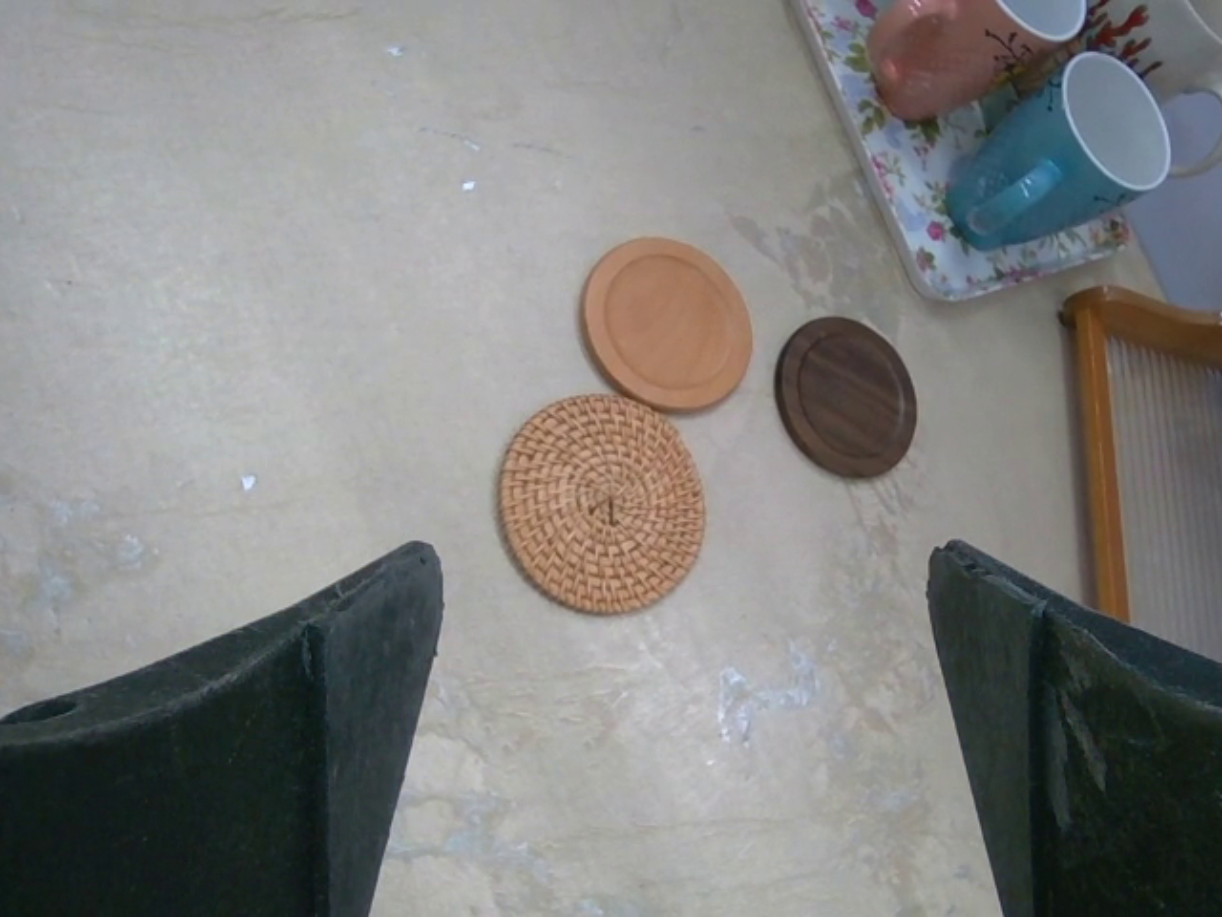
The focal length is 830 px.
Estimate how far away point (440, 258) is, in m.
0.37
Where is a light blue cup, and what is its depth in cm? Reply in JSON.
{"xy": [1074, 153], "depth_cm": 42.2}
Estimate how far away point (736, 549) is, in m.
0.40
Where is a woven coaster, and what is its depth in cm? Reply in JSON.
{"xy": [602, 497], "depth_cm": 37.1}
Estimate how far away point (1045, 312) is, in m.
0.54
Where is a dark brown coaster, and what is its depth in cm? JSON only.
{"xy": [842, 386], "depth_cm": 44.5}
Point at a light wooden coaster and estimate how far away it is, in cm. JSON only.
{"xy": [663, 304], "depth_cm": 40.8}
